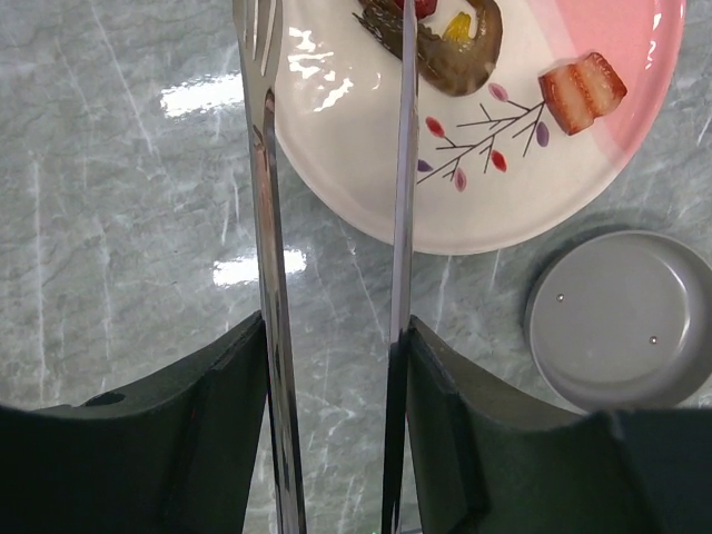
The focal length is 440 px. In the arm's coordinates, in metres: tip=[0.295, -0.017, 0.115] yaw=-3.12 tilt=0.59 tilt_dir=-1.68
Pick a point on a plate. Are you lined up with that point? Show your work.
Plate: pixel (503, 177)
Where the gripper would land: (329, 246)
Error right in the image ≈ 0.095 m
Error up in the image ≈ 0.040 m
Image right, in the arm's axes = (cos(yaw), sin(yaw)) = (cos(-3.12), sin(-3.12)) = (-1.000, -0.022)
Image up, in the arm's axes = (-sin(yaw), cos(yaw)) = (0.022, -1.000)
Move = error right * image right + error up * image up = 0.095 * (-1.000, -0.022) + 0.040 * (0.022, -1.000) = (-0.094, -0.042) m
New position = tip + move = (0.295, -0.017) + (-0.094, -0.042) = (0.201, -0.059) m
Length of the move = sqrt((-0.094)^2 + (-0.042)^2) = 0.103 m
Lined up (within 0.02 m)? 0.103 >= 0.02, so no
